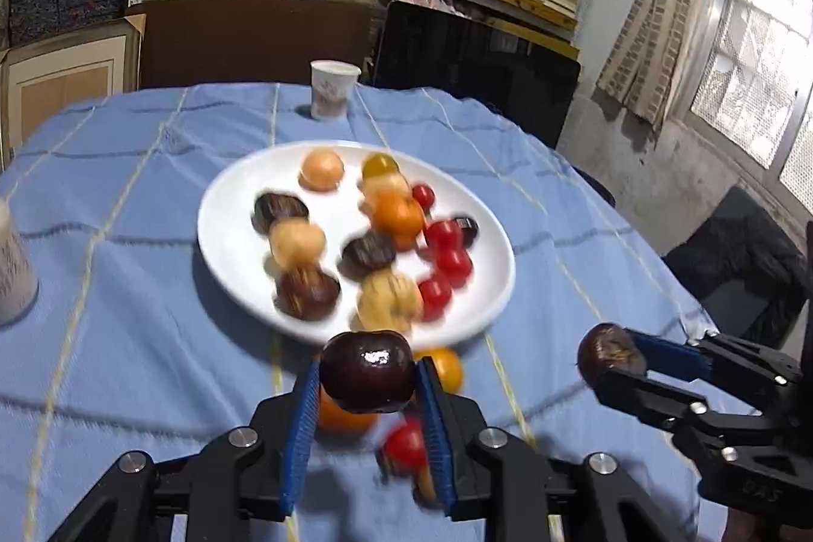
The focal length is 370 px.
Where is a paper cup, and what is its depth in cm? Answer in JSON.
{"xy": [333, 80], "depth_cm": 46.3}
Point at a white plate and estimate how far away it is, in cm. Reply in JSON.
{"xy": [233, 248], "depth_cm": 26.1}
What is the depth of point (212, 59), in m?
1.049
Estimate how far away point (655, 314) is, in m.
0.330
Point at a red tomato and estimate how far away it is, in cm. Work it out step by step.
Location: (453, 264)
Edges: (443, 250), (467, 279)
Size in the image = sqrt((467 - 443)^2 + (279 - 250)^2) = 38 px
Actual size: about 2.9 cm
Distance from the camera = focal length * actual size / size in the image = 370 * 2.9 / 38 = 28.2 cm
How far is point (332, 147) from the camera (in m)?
0.370
